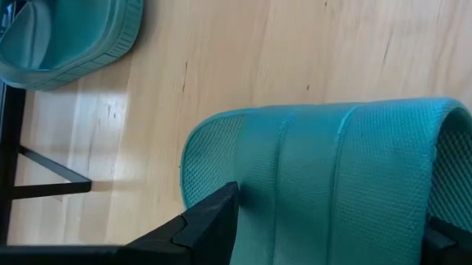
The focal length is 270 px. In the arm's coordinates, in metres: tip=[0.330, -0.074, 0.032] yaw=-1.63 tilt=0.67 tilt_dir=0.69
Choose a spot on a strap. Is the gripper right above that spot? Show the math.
Strap: at (336, 180)
Going straight down, the gripper lands at: (288, 196)
Gap right in the picture ≈ 0.025 m
Gap up in the picture ≈ 0.006 m
Picture right, in the arm's axes = (cos(yaw), sin(yaw)) = (cos(-1.63), sin(-1.63)) = (-0.059, -0.998)
Picture up, in the arm's axes = (-sin(yaw), cos(yaw)) = (0.998, -0.059)
Move = gap right · picture right + gap up · picture up = 0.025 · (-0.059, -0.998) + 0.006 · (0.998, -0.059) = (0.005, -0.025) m
Goal = tip + move = (0.330, -0.074) + (0.005, -0.025) = (0.335, -0.099) m
Distance to move = √(0.005² + (-0.025)²) = 0.025 m
Lined up (within 0.02 m)? 0.025 ≥ 0.02, so no
